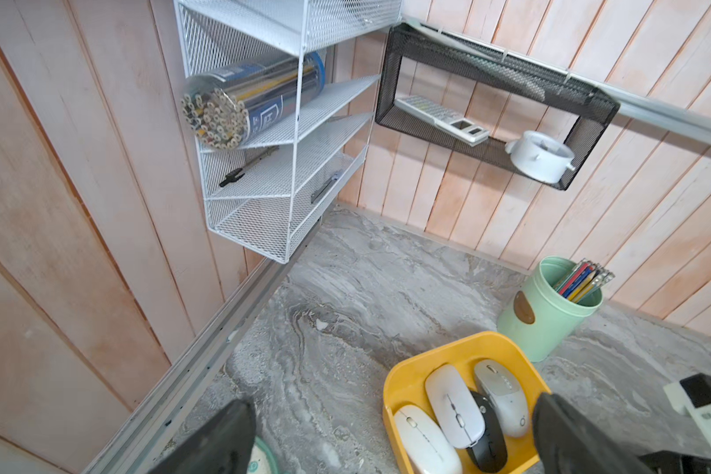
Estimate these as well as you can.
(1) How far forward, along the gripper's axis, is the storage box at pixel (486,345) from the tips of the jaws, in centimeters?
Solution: 29.4
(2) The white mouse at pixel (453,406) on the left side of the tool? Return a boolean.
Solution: False
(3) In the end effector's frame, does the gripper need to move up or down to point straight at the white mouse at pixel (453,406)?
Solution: down
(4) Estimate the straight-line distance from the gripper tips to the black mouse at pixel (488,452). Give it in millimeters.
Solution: 384
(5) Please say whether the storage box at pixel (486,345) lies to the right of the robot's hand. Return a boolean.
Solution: True
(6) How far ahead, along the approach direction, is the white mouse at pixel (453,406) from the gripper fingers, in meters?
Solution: 0.200
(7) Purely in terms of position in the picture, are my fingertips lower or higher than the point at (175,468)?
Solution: Higher
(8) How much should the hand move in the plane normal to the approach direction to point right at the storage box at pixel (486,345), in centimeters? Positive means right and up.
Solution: (14.9, -27.6)
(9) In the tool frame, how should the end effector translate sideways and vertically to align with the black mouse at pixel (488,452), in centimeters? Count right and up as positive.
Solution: (12.4, -32.3)
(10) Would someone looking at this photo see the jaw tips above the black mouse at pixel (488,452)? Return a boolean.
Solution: True
